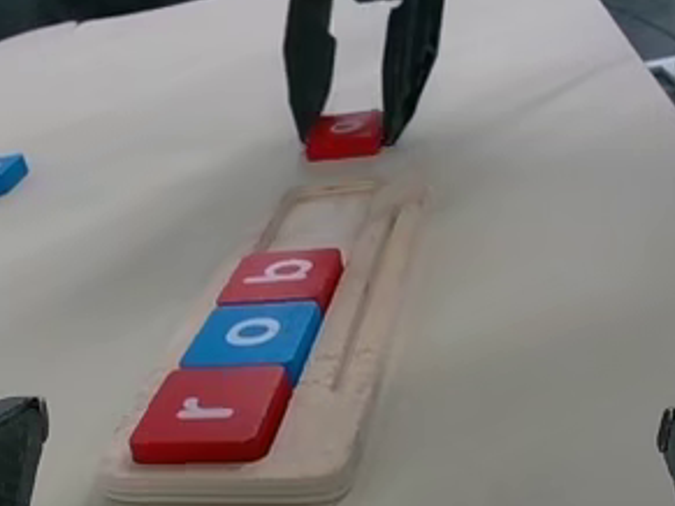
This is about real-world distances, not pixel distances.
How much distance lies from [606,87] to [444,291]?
0.156 m

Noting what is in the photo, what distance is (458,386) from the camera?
0.215 meters

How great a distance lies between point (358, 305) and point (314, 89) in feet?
0.504

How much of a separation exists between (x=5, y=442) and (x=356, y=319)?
15.7 centimetres

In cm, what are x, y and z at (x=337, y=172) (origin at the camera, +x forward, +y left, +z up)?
(34.8, 0.0, 2.9)

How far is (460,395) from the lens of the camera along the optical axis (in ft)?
0.694

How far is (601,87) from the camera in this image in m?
0.373

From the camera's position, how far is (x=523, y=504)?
0.172 metres

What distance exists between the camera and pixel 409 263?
27.5cm

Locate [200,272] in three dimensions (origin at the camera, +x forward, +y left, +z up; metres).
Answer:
(0.300, 0.045, -0.007)

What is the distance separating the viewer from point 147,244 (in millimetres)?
324

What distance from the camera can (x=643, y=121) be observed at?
13.21 inches

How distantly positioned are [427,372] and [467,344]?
0.55 inches

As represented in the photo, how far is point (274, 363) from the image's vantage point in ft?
0.697

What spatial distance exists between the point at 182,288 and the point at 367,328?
0.268ft

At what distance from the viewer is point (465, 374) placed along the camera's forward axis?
8.62 inches

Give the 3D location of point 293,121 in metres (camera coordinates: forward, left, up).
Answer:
(0.410, 0.020, 0.056)
